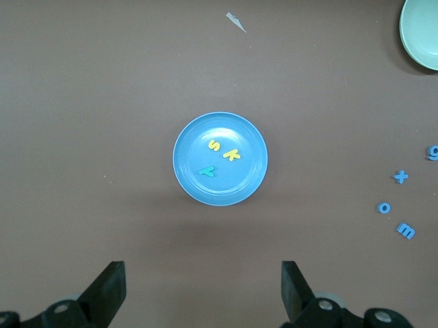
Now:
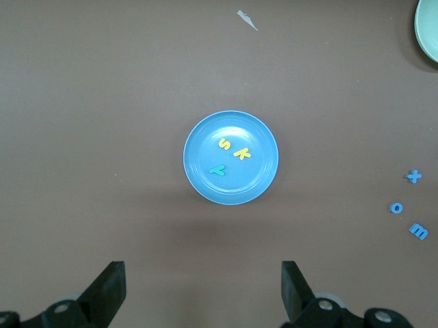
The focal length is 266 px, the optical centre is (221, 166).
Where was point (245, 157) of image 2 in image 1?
[234, 158]
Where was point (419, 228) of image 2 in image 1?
[407, 228]
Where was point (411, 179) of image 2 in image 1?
[398, 179]
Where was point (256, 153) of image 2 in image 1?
[246, 154]
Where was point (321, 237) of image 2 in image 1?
[311, 237]
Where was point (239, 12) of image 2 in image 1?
[228, 14]
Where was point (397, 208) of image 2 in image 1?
[384, 208]
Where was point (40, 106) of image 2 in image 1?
[28, 107]
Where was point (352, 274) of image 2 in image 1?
[341, 274]
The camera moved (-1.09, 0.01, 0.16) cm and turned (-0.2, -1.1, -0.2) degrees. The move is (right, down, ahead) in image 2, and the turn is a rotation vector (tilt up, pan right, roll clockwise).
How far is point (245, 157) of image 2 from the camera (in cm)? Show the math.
In image 1: (234, 158)
Lens distortion: small
Without the rotation = (234, 158) rotated by (0.2, 1.1, 0.2) degrees = (239, 157)
Shift in x = 239 - 245 = -6 px, too small to triangulate
Depth ~ 56.8 cm
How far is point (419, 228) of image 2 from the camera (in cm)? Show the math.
In image 1: (407, 228)
Lens distortion: small
Without the rotation = (407, 228) rotated by (0.2, 1.1, 0.2) degrees = (414, 229)
Shift in x = 414 - 419 = -5 px, too small to triangulate
Depth ~ 59.1 cm
